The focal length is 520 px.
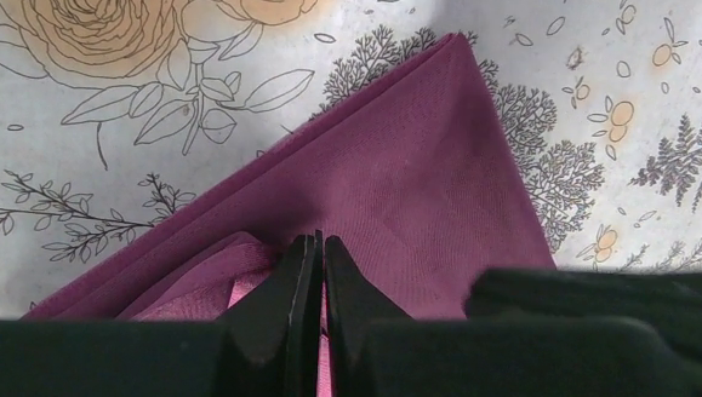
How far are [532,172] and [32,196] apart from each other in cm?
15.9

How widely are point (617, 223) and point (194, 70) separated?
18.6cm

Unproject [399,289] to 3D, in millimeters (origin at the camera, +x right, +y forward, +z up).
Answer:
(17, 187, -32)

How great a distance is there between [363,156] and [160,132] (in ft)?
0.190

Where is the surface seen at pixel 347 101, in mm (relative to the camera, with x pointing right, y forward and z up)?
(-1, 146, 28)

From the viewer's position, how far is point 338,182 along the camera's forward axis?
6.14 inches

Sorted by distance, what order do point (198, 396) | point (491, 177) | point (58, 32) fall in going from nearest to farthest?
point (198, 396) < point (58, 32) < point (491, 177)

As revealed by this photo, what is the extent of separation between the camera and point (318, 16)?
0.436 ft

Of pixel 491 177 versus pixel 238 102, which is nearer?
pixel 238 102

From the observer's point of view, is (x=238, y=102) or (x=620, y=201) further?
(x=620, y=201)

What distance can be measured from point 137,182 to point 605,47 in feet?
0.511

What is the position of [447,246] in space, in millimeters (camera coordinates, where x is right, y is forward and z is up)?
(33, 184, -16)

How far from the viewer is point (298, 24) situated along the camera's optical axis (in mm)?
132

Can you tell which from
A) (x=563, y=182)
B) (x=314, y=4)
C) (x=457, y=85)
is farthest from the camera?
(x=563, y=182)

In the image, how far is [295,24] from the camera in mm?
132

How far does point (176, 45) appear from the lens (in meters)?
0.122

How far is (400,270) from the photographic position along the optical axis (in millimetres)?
183

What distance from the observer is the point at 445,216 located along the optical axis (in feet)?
0.586

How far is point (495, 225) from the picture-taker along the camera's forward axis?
185 mm

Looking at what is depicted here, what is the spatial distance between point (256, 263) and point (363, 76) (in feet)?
0.201

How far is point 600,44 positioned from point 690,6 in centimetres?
4.0

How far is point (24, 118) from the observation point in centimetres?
11.7

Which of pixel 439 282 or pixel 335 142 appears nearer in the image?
pixel 335 142
